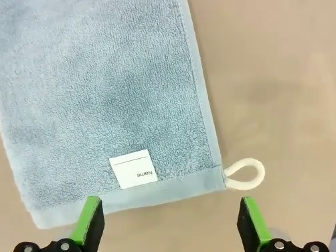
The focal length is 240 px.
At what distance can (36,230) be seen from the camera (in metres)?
0.208

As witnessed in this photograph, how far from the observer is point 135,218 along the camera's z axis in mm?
210

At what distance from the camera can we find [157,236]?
216 millimetres

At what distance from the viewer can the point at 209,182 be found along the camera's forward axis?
0.675 feet

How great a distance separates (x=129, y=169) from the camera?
0.645 feet

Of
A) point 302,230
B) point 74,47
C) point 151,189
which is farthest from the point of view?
point 302,230

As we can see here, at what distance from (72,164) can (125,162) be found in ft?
0.150

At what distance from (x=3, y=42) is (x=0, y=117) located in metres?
0.065

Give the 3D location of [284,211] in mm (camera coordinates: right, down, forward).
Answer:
(121, 88, 222)

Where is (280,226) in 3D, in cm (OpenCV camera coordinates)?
(12.1, 10.7, 22.7)

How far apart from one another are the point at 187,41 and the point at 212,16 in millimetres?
29

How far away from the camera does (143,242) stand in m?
0.218

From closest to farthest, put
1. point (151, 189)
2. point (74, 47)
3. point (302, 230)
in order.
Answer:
point (74, 47)
point (151, 189)
point (302, 230)

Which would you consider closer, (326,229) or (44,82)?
(44,82)

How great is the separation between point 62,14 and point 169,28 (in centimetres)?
8.5

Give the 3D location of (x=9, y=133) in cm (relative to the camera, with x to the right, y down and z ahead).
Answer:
(-14.0, 0.6, 18.2)

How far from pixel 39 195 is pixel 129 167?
0.093 meters

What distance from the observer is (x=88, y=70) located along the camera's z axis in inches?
6.91

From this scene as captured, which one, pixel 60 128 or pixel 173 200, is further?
pixel 173 200

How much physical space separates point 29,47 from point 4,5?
0.166ft

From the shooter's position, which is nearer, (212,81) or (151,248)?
(212,81)

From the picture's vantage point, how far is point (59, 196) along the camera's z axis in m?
0.199

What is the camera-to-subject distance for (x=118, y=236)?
0.214 m
